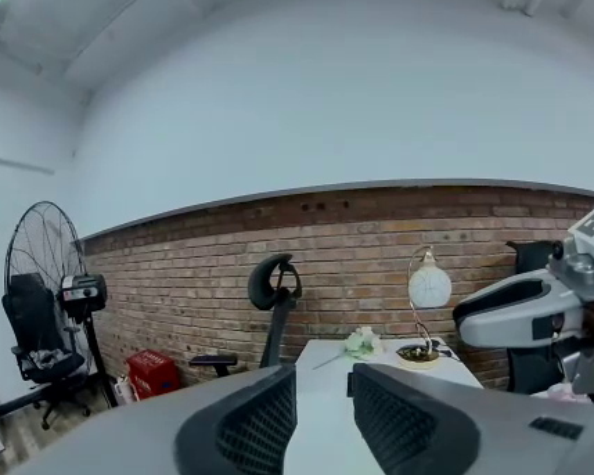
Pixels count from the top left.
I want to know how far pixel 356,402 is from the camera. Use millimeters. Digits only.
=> 88
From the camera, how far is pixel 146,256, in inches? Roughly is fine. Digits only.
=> 52
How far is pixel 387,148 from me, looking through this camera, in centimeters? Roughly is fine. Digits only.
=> 76
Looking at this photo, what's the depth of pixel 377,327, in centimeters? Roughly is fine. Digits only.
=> 84
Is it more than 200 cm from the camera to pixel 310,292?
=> no
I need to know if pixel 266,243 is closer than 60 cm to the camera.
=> no
